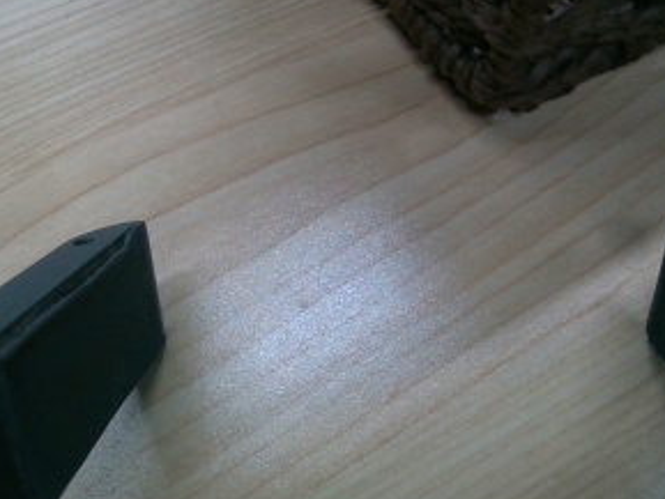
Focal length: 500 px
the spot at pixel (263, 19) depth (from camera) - 5.2 inches
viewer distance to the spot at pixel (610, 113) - 4.5 inches
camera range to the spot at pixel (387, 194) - 4.3 inches
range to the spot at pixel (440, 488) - 3.4 inches
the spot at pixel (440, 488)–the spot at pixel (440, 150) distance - 2.8 inches
